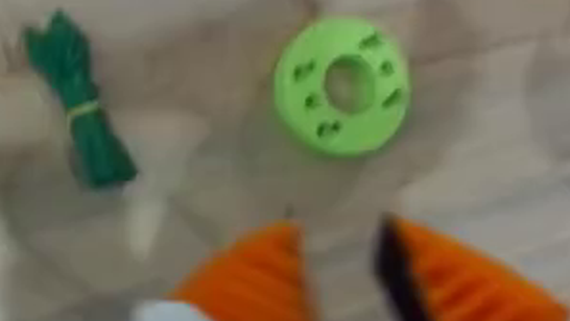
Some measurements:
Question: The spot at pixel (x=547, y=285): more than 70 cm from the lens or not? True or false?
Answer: False.

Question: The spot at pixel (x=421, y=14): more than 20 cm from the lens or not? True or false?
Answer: True.

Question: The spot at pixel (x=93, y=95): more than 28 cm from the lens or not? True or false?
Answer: True.

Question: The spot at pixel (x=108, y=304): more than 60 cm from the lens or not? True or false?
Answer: False.

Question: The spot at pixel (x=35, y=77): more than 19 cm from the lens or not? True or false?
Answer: True.

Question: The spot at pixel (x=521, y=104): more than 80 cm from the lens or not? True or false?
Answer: False.

